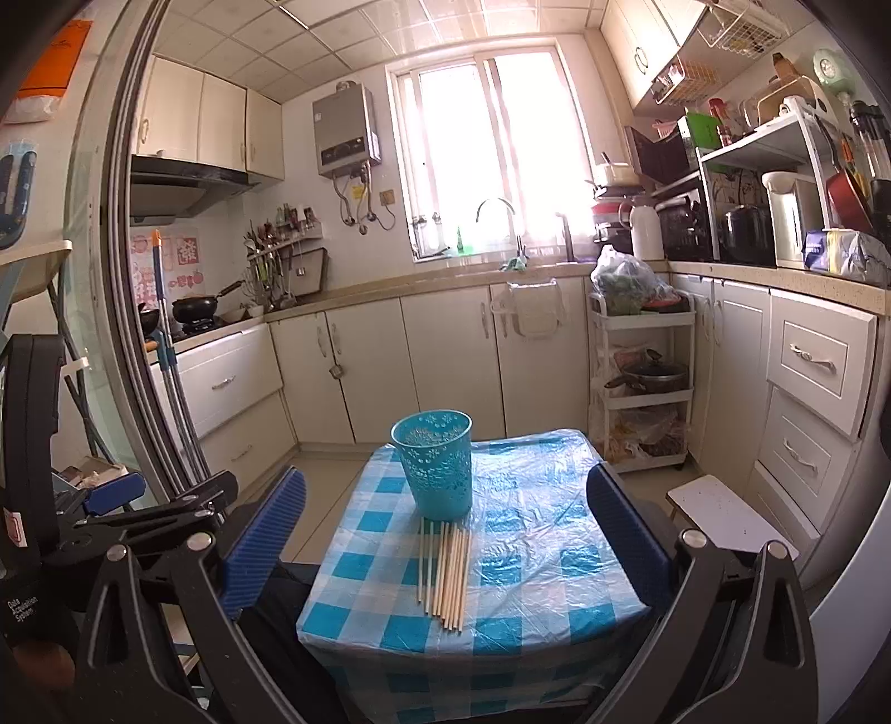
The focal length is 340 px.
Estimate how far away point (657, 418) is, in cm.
110.7
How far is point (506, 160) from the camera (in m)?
1.630
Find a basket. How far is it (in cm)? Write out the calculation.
Location: (446, 468)
Opposite edges: (403, 465), (471, 465)
Apparent size = 471 - 403 = 68 px
Physical size: about 10.7 cm
Depth = focal length * physical size / apparent size = 340 * 10.7 / 68 = 53.5 cm
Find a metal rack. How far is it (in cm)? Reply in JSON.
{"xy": [605, 323], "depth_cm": 99.2}
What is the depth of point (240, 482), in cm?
127.6
